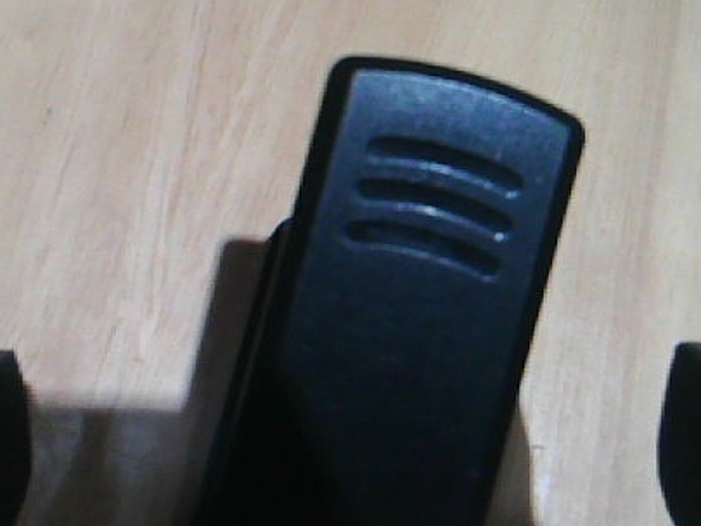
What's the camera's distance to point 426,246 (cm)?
9.5 centimetres
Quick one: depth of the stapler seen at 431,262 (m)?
0.095 metres
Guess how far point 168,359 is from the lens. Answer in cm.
16.9 centimetres
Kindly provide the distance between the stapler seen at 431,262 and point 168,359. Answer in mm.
88 millimetres
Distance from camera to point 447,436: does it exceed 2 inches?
Yes
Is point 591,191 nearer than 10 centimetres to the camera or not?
No
